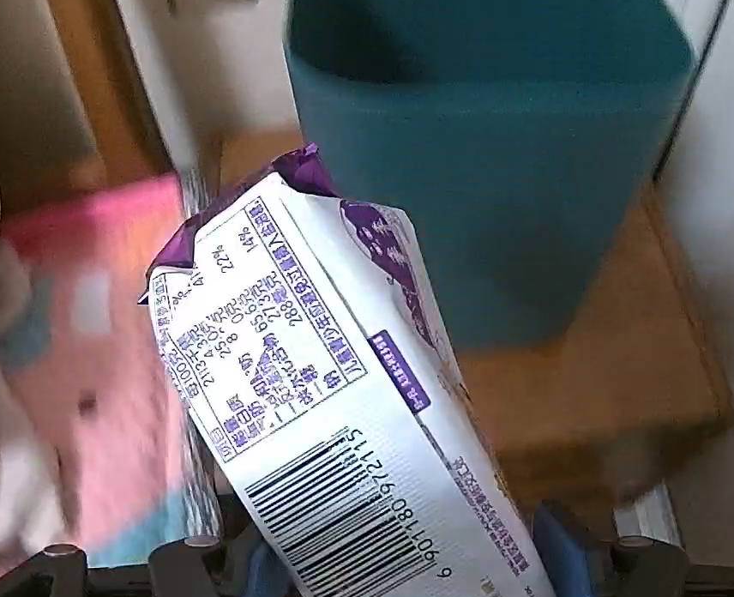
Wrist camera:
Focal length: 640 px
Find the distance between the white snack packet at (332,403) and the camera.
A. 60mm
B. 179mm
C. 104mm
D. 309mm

C

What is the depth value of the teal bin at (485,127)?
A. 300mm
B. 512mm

A

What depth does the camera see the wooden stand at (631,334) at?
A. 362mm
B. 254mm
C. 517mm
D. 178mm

C

